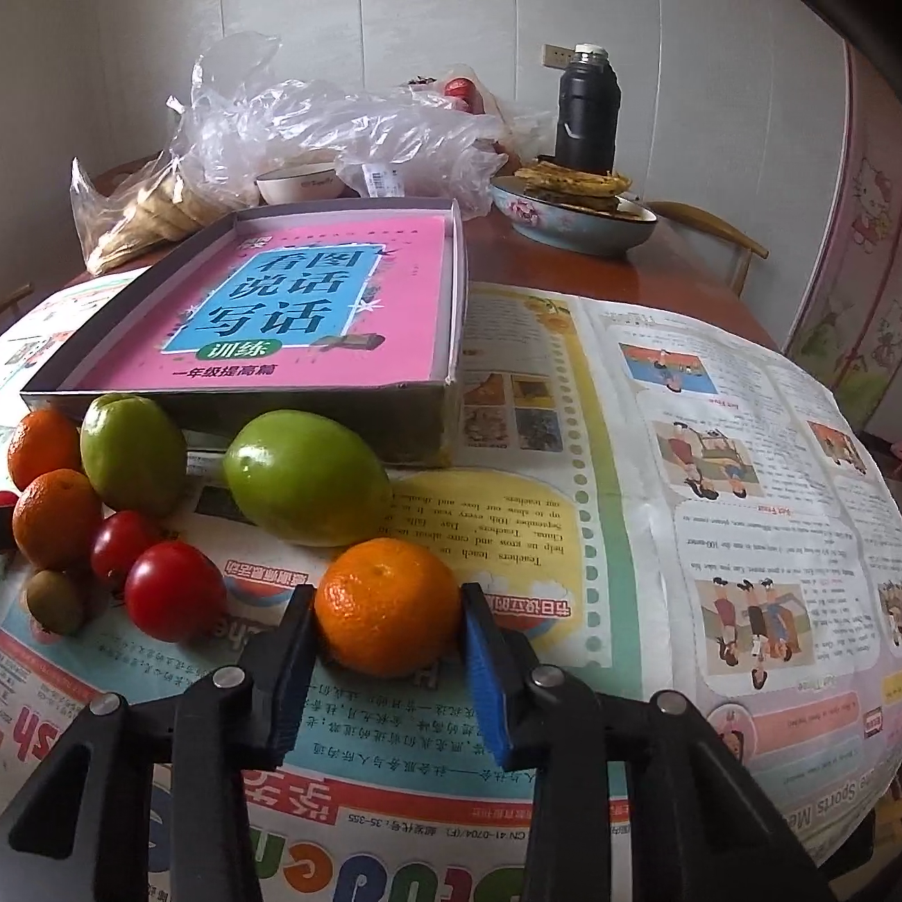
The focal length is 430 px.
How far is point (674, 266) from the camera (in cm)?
34.5
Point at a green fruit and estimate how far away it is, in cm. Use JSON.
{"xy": [304, 477], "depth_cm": 11.7}
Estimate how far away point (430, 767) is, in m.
0.097
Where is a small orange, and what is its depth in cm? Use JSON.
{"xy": [57, 515], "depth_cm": 11.6}
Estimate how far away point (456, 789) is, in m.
0.092
